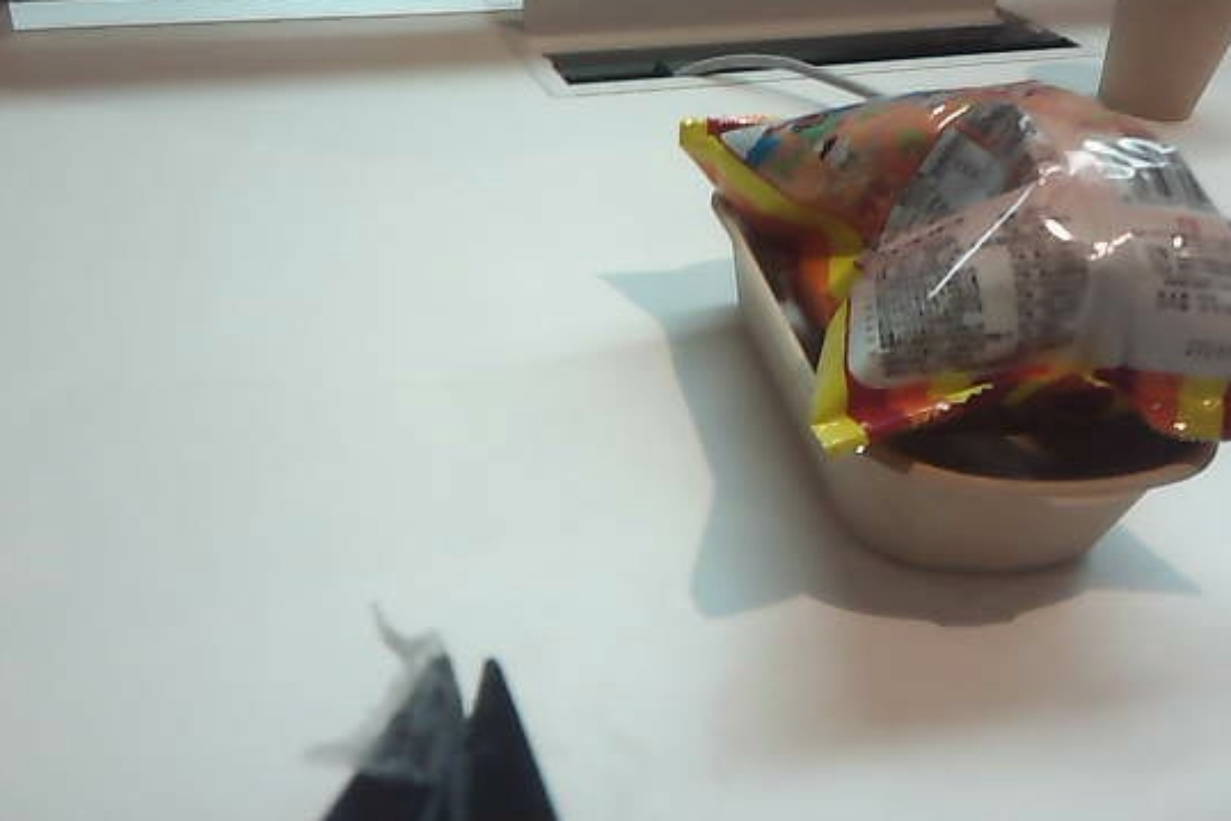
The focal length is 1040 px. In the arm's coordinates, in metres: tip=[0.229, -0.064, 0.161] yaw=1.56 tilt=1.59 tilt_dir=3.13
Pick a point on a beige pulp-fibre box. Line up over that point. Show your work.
Beige pulp-fibre box: at (955, 511)
Spot straight below the gripper: below the image
Error right in the image: about 0.111 m
Error up in the image: about 0.148 m
Image right, in the arm's axes = (cos(yaw), sin(yaw)) = (cos(1.56), sin(1.56)) = (0.011, 1.000)
Image up, in the arm's axes = (-sin(yaw), cos(yaw)) = (-1.000, 0.011)
Move = error right * image right + error up * image up = 0.111 * (0.011, 1.000) + 0.148 * (-1.000, 0.011) = (-0.147, 0.113) m
Goal = tip + move = (0.229, -0.064) + (-0.147, 0.113) = (0.082, 0.049) m
Distance to move = sqrt((-0.147)^2 + 0.113^2) = 0.185 m
Lined up already (within 0.02 m)? 0.185 >= 0.02, so no
